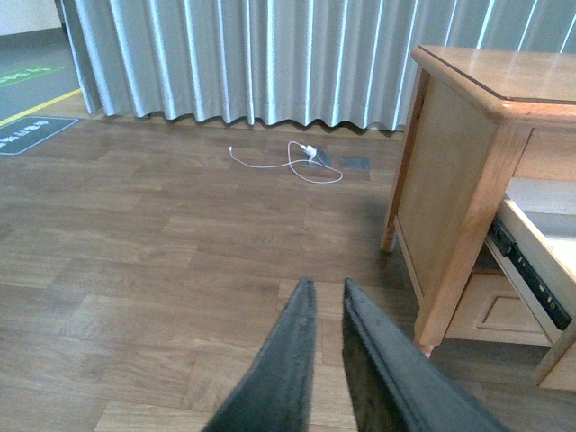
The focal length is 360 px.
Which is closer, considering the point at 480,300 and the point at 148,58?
the point at 480,300

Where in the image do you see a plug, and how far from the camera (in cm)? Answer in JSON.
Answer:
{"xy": [309, 151], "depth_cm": 150.7}

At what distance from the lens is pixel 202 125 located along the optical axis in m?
1.773

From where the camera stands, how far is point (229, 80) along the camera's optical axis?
5.398 feet

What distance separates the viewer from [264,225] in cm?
109.0

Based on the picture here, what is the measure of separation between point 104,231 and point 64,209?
8.06 inches

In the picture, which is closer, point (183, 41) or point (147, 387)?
point (147, 387)

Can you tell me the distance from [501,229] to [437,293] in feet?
0.489

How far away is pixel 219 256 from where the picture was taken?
95.9 cm

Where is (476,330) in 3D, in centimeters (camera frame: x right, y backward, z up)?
(31.4, -59.3, -18.2)

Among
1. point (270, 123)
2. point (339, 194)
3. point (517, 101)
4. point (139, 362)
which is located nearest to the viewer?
point (517, 101)

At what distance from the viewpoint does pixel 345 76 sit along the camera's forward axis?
164.0 cm

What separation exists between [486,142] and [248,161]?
43.88 inches

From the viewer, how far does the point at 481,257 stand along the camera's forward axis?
20.12 inches

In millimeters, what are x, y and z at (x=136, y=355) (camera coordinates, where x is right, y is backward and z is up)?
(-296, -698, -262)

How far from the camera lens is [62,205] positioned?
1.133 metres

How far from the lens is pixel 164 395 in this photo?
0.628 meters

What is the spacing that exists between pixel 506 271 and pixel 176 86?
1.642 meters
